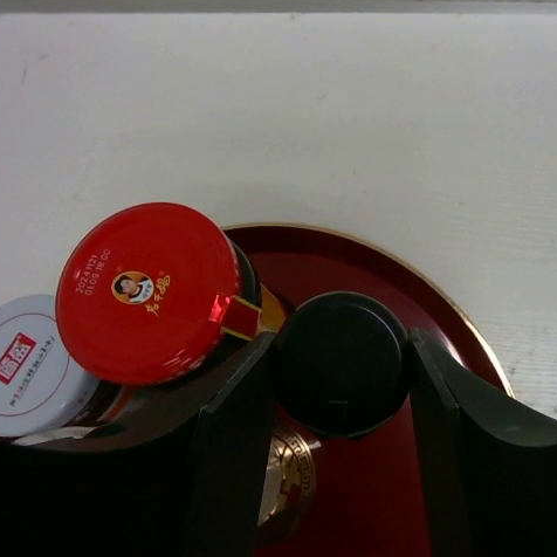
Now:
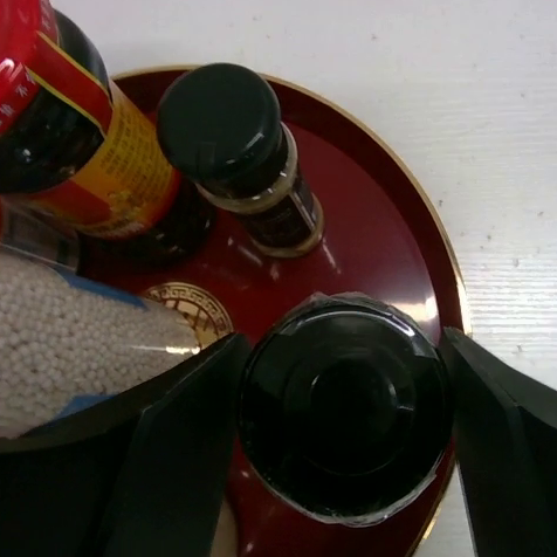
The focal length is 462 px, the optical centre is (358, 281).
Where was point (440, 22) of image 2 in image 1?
[523, 195]
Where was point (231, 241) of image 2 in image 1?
hidden
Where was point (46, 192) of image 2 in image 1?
hidden
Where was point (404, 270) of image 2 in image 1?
hidden
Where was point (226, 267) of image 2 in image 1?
hidden
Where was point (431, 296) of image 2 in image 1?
hidden
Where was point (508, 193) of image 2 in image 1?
out of view
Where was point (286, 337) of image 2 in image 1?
moved
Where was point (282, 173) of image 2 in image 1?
hidden
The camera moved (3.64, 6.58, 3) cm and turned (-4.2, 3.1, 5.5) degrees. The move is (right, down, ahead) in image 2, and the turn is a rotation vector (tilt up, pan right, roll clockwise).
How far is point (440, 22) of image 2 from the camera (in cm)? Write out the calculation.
Same point in image 1: (523, 195)
Lens distortion: small
Without the rotation = (523, 195) rotated by (4.2, -3.1, -5.5) degrees = (487, 147)
Disparity in y = 147 - 22 = 125 px
Pixels from centre = 147 - 281 = -134 px
Depth = (focal length * move down - pixels from centre * move ahead) / disparity = (462 * 6.58 - (-134) * 3) / 125 = (3039.96 - (-402)) / 125 = 3441.96 / 125 = 27.5 cm
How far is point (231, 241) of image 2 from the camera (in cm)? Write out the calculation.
Same point in image 1: hidden, so can't triangulate
Estimated depth ≈ 24.9 cm
